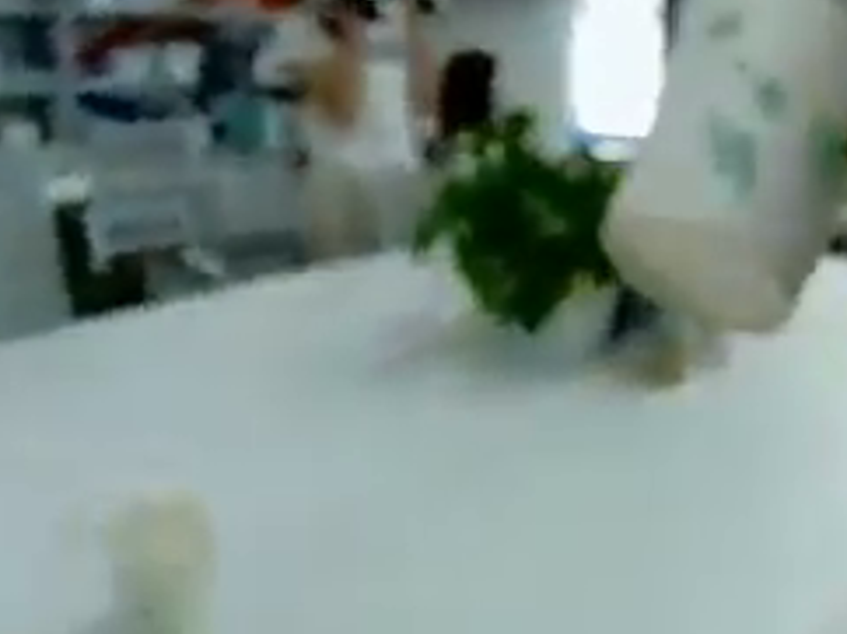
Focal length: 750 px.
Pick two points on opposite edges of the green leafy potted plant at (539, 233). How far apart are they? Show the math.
Physical size ≈ 25.0 cm
Edges: (445, 179), (615, 278)
Size in the image = √((615 - 445)² + (278 - 179)²) = 197 px
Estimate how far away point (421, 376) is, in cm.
93.6
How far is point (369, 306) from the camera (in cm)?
123.0
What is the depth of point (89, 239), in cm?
279.6
